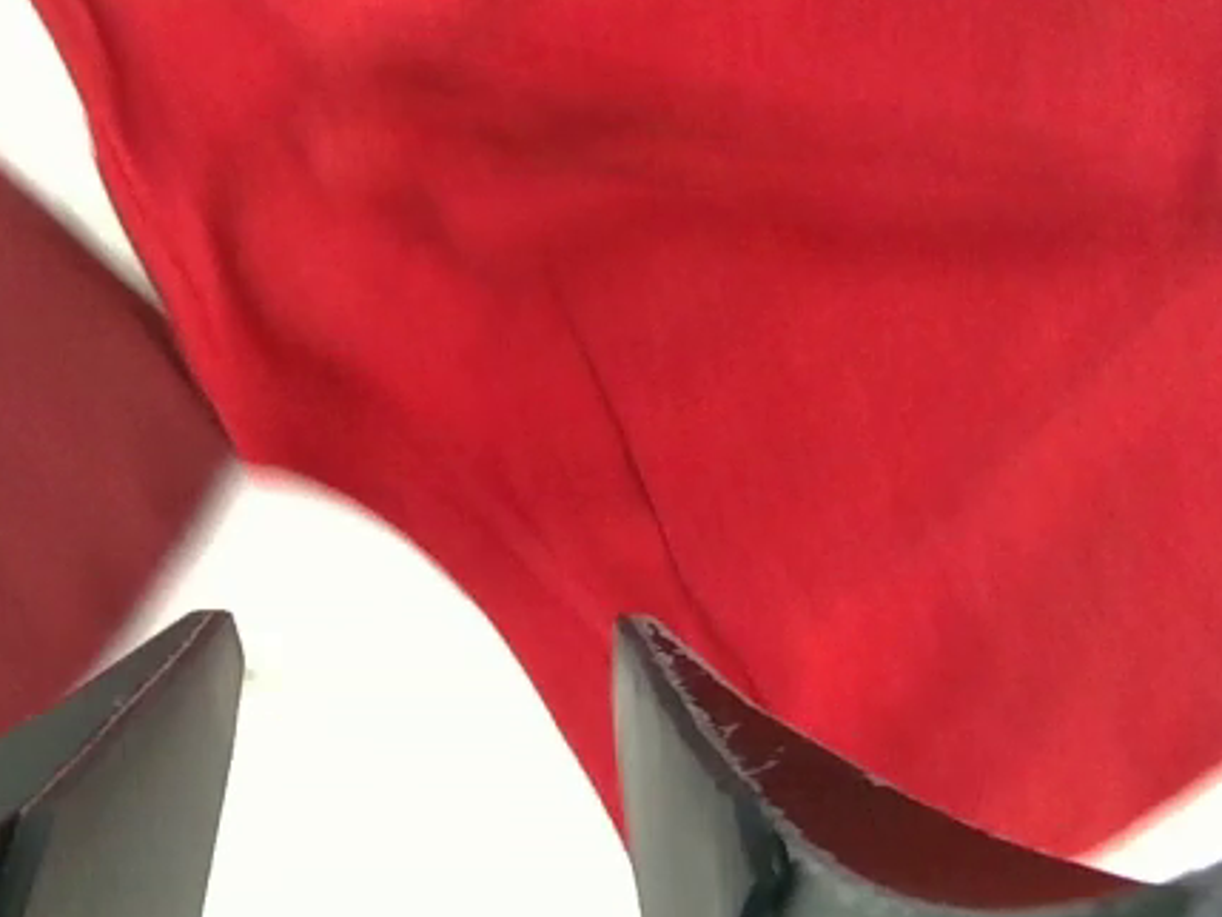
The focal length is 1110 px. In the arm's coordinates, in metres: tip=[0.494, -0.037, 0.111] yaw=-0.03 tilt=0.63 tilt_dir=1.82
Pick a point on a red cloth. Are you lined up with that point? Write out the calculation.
Red cloth: at (784, 200)
Going straight down, the gripper lands at: (524, 467)
Error right in the picture ≈ 0.050 m
Error up in the picture ≈ 0.056 m
Picture right, in the arm's axes = (cos(yaw), sin(yaw)) = (cos(-0.03), sin(-0.03)) = (1.000, -0.030)
Picture up, in the arm's axes = (-sin(yaw), cos(yaw)) = (0.030, 1.000)
Move = error right × picture right + error up × picture up = 0.050 × (1.000, -0.030) + 0.056 × (0.030, 1.000) = (0.052, 0.054) m
New position = tip + move = (0.494, -0.037) + (0.052, 0.054) = (0.546, 0.017) m
Length of the move = √(0.052² + 0.054²) = 0.075 m
Lined up (within 0.02 m)? 0.075 ≥ 0.02, so no
